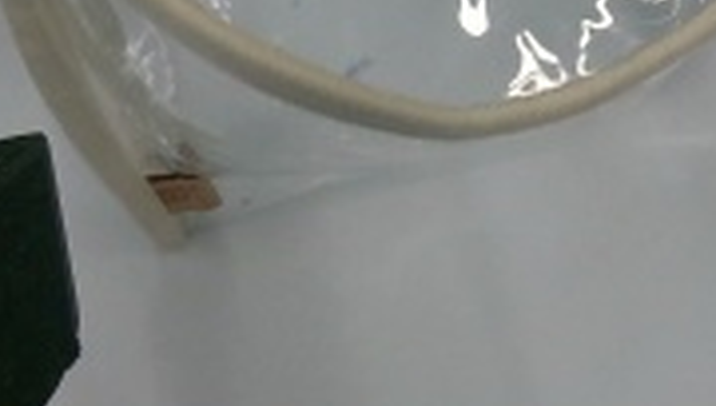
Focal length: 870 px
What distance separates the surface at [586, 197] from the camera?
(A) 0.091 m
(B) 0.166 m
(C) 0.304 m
C
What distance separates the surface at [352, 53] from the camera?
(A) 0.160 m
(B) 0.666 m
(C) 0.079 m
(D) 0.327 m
D
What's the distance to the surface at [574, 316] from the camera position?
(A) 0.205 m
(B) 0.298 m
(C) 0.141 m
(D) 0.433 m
B
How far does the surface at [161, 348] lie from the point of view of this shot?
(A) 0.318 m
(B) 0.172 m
A
